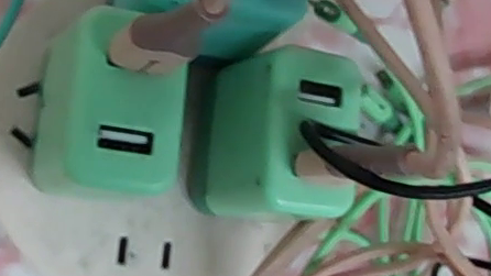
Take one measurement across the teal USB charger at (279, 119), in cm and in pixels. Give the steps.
True size ≈ 3.9 cm
Edges: (272, 214), (286, 46)
Size in pixels = √((286 − 272)² + (214 − 46)²) = 169 px
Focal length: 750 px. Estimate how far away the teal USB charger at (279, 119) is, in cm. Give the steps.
Distance = focal length × true size / size in pixels = 750 × 3.9 / 169 = 17.3 cm
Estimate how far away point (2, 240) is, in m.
0.215
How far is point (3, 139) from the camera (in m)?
0.199
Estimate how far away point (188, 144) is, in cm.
19.5
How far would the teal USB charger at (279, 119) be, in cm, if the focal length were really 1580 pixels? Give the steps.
Distance = focal length × true size / size in pixels = 1580 × 3.9 / 169 = 36.5 cm
